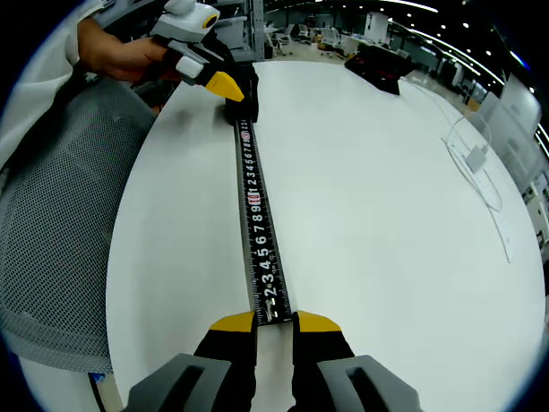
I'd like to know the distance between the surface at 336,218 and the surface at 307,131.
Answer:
Just about 127 millimeters.
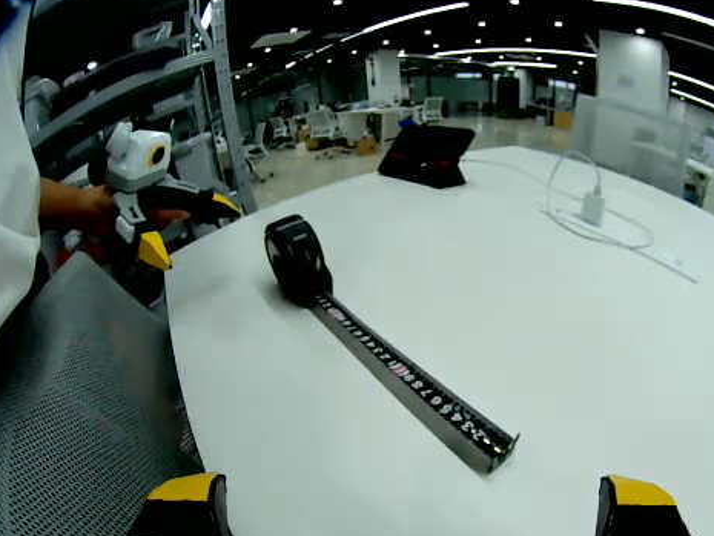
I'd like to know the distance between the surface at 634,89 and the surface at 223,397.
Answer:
Just about 4942 millimeters.
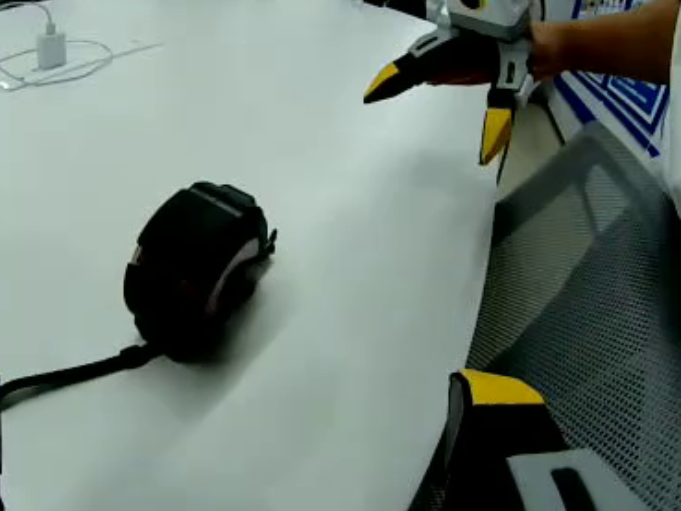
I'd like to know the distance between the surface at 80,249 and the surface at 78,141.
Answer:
Just about 153 millimeters.
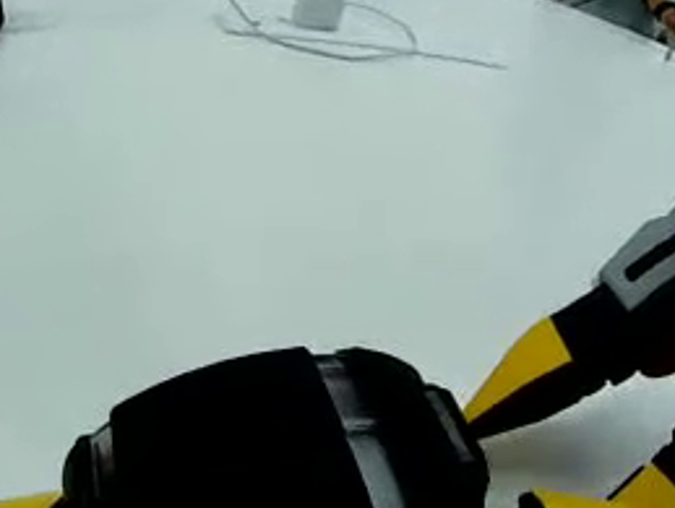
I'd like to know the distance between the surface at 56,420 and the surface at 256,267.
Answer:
Just about 106 millimeters.
